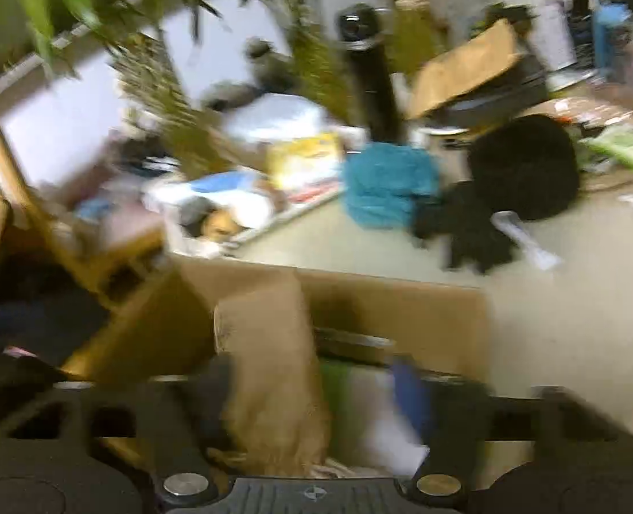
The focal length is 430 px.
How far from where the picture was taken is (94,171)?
3.641ft

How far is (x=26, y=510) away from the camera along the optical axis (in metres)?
0.041

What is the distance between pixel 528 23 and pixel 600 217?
0.448 meters

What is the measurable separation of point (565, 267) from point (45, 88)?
126.1cm

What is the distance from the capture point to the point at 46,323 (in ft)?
1.987

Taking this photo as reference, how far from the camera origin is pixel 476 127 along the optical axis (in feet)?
2.014

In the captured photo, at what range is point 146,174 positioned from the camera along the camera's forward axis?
93.5 centimetres

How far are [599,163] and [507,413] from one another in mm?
529

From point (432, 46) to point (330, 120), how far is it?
253mm

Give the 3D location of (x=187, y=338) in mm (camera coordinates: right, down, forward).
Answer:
(-111, 70, 355)

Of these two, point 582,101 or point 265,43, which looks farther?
point 265,43

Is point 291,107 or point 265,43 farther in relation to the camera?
point 265,43

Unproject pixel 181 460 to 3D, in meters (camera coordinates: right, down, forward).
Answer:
(-0.022, 0.033, 0.061)

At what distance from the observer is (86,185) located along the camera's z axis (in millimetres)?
1101

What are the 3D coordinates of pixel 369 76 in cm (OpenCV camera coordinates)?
(7.6, -25.7, 57.1)

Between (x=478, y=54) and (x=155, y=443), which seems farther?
(x=478, y=54)

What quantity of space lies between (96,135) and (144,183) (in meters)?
0.332

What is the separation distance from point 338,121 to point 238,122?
18.1 centimetres

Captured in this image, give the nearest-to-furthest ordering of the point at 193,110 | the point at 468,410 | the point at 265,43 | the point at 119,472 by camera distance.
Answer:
the point at 119,472 < the point at 468,410 < the point at 193,110 < the point at 265,43

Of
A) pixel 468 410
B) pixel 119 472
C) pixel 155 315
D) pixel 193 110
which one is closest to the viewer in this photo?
pixel 119 472

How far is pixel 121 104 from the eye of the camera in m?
1.074

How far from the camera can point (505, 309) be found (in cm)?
40.4

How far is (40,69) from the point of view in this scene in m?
0.921
